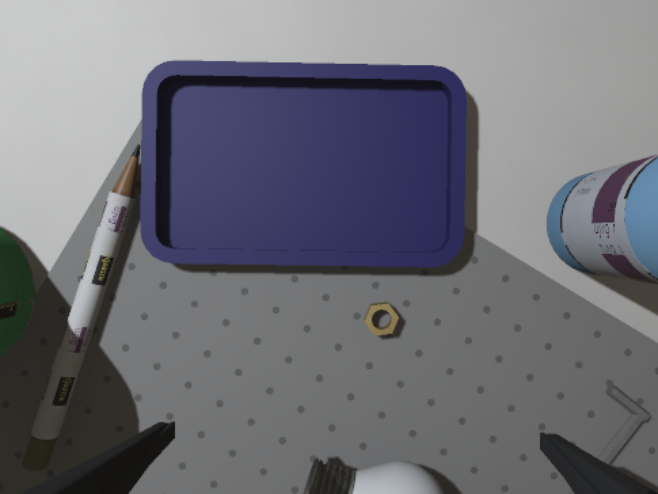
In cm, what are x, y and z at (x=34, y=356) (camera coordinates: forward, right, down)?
(23.2, -12.7, 4.7)

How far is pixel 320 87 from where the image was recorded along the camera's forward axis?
0.223 m

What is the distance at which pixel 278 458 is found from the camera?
0.753 ft

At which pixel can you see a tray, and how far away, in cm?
[303, 163], 22.4 cm

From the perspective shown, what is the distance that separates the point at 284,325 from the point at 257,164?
0.070 m

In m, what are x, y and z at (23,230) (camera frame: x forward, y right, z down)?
(0.234, -0.133, -0.007)

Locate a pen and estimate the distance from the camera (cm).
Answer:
[82, 319], 22.1 cm

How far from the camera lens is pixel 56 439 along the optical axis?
0.227 metres

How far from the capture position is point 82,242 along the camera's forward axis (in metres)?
0.231

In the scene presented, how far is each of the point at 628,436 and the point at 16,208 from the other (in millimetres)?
284

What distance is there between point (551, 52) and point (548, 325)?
120 mm

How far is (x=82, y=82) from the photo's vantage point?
9.13 inches

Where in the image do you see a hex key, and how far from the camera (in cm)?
(623, 432), 22.0 cm

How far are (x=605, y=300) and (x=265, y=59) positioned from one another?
0.606ft

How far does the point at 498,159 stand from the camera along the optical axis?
226mm

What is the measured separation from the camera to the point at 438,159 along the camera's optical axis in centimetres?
22.2

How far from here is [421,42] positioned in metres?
0.227

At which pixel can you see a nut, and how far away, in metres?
(388, 326), 0.221 metres
